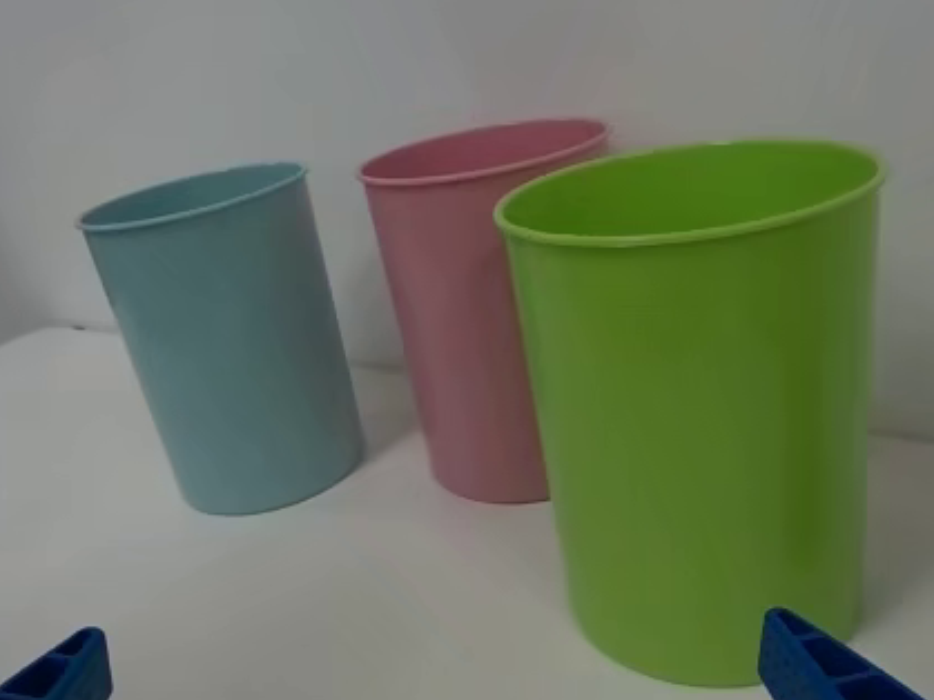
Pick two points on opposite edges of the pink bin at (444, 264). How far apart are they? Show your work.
Physical size ≈ 24.1 cm
Edge pixels: (431, 465), (488, 128)
Apparent size = √((488 - 431)² + (465 - 128)²) = 342 px
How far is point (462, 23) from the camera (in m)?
0.616
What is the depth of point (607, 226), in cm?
45.7
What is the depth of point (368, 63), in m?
0.675
